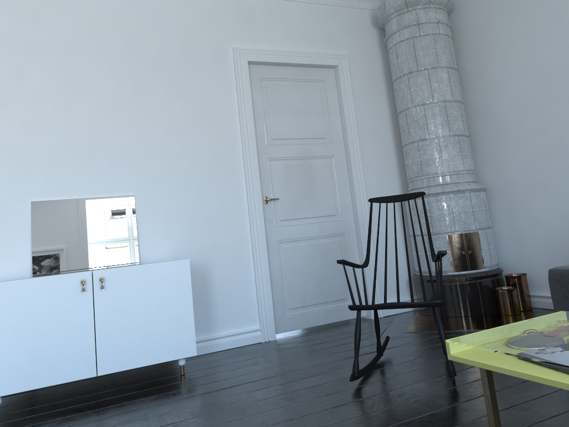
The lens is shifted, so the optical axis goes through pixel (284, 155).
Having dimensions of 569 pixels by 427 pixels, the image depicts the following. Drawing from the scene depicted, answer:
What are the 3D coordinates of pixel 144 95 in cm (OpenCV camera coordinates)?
(-111, -48, 389)

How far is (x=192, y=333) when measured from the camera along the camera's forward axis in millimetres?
3154

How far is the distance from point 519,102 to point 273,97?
2.11m

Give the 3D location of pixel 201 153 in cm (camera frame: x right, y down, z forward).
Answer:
(-67, -2, 399)

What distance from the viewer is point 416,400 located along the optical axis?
2.26 meters

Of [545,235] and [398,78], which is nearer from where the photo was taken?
[545,235]

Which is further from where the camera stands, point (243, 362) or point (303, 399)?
point (243, 362)

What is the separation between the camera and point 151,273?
312cm

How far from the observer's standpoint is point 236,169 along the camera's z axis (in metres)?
4.09

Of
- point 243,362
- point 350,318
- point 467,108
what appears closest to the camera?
point 243,362

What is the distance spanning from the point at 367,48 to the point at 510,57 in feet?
4.39

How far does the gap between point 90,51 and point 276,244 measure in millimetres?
2155

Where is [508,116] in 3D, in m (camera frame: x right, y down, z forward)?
(1.93, -0.33, 4.22)

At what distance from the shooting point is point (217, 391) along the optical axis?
2.73 meters

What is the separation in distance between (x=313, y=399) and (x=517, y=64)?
3178 mm

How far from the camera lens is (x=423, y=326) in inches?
149

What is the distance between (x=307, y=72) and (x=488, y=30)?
167 cm

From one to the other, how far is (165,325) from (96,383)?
64 centimetres

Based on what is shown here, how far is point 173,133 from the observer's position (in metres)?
3.93

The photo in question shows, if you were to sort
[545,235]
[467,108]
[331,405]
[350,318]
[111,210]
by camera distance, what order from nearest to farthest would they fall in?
[331,405] → [111,210] → [545,235] → [350,318] → [467,108]

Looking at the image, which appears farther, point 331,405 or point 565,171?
point 565,171

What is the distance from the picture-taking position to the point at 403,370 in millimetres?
2729

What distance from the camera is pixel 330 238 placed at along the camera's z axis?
173 inches
